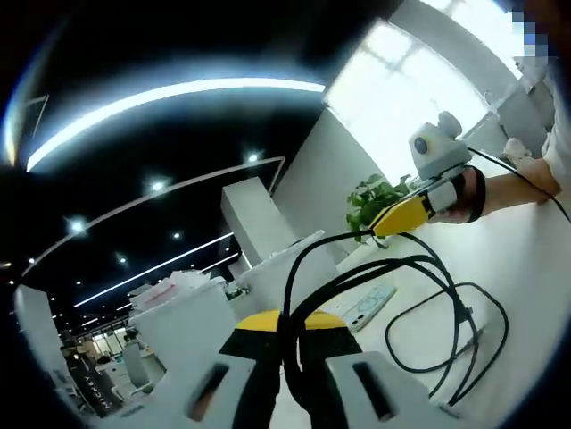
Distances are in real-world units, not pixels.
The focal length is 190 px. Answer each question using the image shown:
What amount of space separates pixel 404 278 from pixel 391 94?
2.446 m

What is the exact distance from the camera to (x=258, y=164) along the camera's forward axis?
362.8cm

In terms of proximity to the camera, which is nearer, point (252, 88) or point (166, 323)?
point (166, 323)

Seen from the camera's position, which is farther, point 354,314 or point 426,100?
point 426,100

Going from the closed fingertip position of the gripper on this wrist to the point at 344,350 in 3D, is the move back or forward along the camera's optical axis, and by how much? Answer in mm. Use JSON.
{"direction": "back", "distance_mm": 66}

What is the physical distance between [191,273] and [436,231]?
910mm

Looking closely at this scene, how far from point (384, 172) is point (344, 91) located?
135.7cm

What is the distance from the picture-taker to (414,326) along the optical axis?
20.5cm

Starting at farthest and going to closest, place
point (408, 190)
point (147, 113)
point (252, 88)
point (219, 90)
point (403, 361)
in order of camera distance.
point (252, 88) → point (219, 90) → point (147, 113) → point (408, 190) → point (403, 361)

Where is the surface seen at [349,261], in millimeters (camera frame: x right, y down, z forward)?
(355, 270, 1117)

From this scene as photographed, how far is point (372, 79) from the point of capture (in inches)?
73.70

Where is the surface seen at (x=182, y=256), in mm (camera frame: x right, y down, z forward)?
(-3218, 1136, 4756)

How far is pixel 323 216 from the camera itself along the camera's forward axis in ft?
11.999

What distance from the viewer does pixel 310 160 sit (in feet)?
11.348

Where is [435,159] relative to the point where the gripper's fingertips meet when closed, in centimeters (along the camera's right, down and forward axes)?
(17.6, -12.1, 4.6)

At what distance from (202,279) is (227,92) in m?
2.244

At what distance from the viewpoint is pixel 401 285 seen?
1.208 ft

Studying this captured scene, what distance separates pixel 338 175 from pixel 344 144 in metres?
0.555

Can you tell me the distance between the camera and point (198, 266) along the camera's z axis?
17.663 ft

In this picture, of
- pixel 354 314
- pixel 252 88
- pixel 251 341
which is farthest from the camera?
pixel 252 88

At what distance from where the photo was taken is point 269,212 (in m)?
3.301

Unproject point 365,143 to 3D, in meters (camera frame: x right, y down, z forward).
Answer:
(1.058, -1.080, 2.434)

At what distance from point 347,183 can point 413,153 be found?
9.414ft

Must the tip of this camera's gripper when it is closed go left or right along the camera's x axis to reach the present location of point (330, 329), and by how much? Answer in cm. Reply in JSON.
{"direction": "right", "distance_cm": 2.1}

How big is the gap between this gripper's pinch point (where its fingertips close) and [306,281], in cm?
63.5

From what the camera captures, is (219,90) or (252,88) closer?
(219,90)

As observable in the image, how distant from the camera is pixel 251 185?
3423 millimetres
